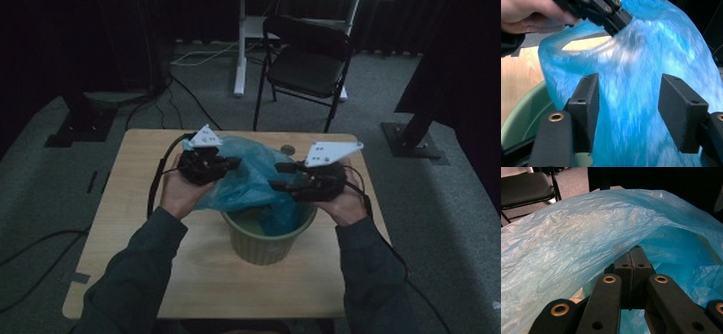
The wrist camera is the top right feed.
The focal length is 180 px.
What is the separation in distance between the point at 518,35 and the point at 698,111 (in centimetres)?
25.2

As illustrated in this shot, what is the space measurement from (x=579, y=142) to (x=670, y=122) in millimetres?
45

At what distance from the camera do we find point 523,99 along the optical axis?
0.18m

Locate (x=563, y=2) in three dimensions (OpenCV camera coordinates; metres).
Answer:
(-0.042, -0.071, 0.154)

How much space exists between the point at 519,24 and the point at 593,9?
0.344ft

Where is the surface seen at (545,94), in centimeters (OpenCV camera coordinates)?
(-7.5, 1.2, 19.9)

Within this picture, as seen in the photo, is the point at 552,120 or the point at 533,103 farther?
the point at 533,103

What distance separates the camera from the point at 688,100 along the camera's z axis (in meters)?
0.07

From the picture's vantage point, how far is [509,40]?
24.3 cm

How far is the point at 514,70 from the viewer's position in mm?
476

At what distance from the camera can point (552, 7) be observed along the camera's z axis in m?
0.16

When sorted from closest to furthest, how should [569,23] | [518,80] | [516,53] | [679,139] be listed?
1. [679,139]
2. [569,23]
3. [518,80]
4. [516,53]

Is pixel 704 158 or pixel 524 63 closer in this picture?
pixel 704 158

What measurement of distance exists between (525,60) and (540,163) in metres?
0.52

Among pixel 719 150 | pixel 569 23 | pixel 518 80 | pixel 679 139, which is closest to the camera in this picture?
pixel 719 150

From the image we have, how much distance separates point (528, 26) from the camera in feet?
0.69

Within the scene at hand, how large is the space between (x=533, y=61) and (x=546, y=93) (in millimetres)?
351

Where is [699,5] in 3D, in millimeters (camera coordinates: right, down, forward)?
(705, -627, 1399)

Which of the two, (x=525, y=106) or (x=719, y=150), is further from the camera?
(x=525, y=106)

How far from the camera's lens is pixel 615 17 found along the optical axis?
17.7cm

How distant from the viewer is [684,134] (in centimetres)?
7.5

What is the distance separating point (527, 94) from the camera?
0.595 ft

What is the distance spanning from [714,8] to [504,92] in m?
1.50
